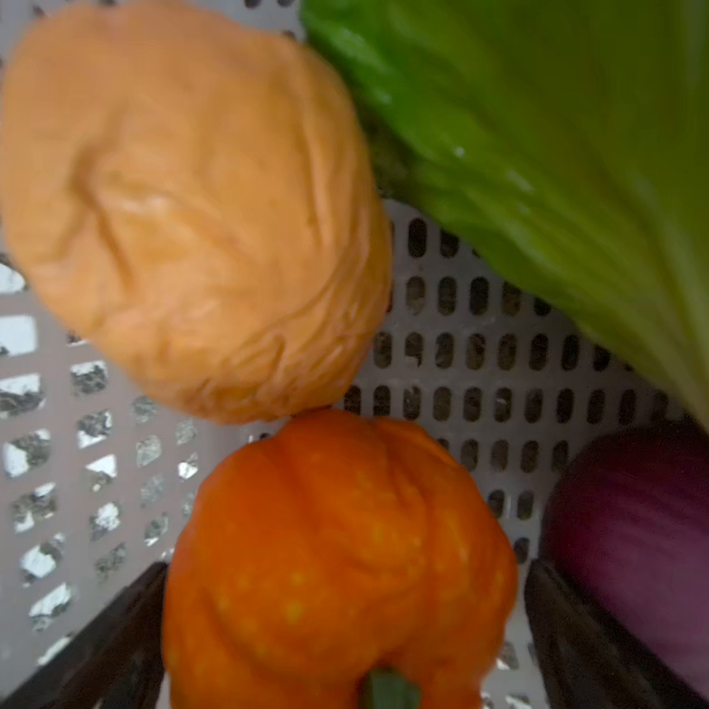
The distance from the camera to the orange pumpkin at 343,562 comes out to 7 cm.
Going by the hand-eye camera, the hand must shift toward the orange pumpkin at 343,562 up.
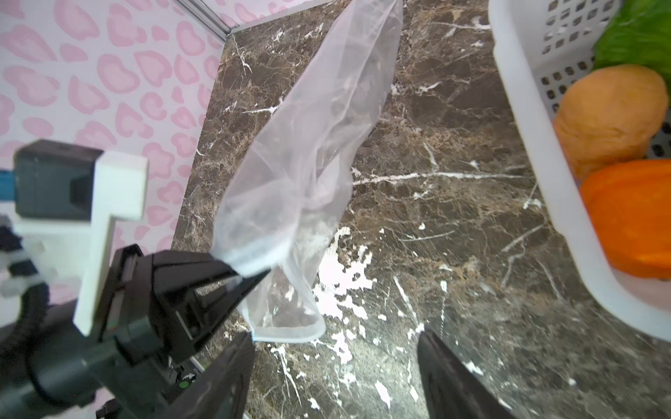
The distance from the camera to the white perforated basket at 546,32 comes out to 23 cm.
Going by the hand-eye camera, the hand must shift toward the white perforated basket up.
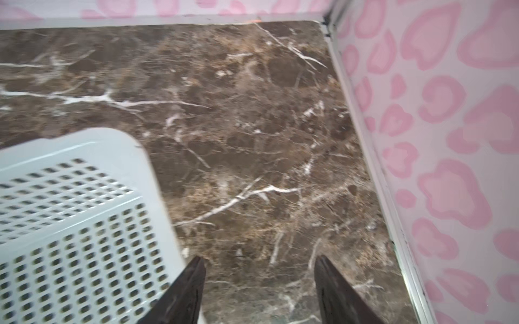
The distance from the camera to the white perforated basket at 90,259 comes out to 21 cm.
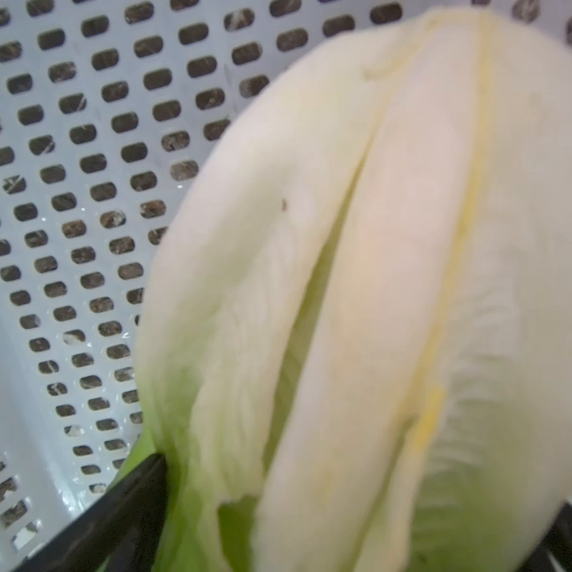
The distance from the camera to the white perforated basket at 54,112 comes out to 11 cm.
